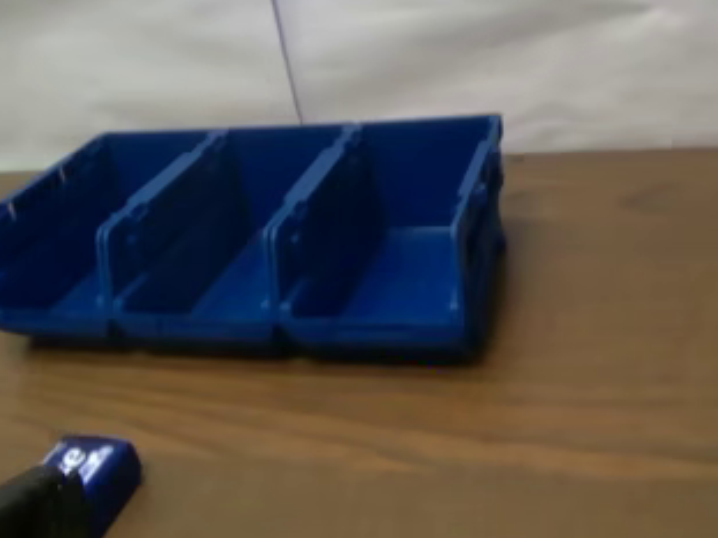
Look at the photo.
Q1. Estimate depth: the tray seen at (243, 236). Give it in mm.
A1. Seen from the camera, the tray seen at (243, 236) lies at a depth of 544mm.

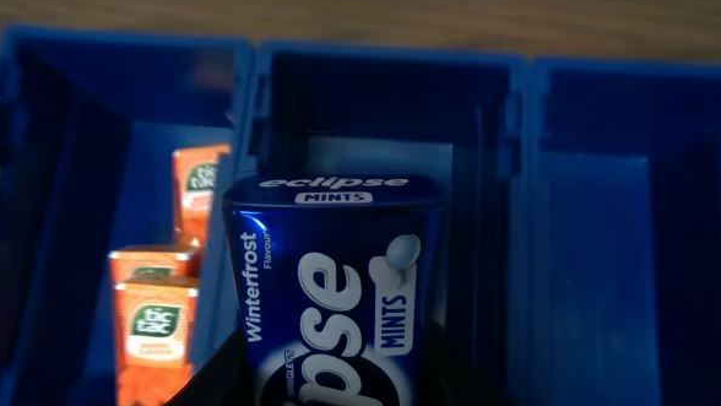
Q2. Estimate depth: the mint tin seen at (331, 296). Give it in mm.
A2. Seen from the camera, the mint tin seen at (331, 296) lies at a depth of 62mm.

